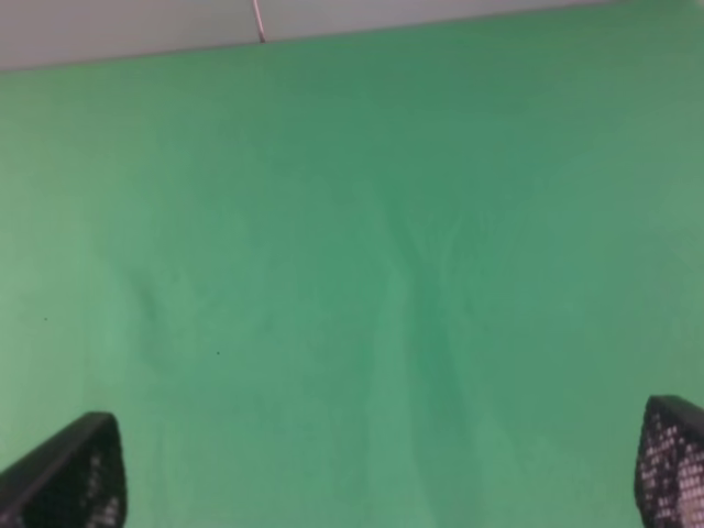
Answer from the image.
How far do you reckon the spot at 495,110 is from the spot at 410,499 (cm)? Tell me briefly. Estimated: 33.9 cm.
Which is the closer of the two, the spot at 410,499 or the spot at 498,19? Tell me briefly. Going with the spot at 410,499.
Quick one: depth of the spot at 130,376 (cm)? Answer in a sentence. I'd say 41.5 cm.
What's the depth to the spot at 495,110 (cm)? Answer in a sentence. That's 55.5 cm.
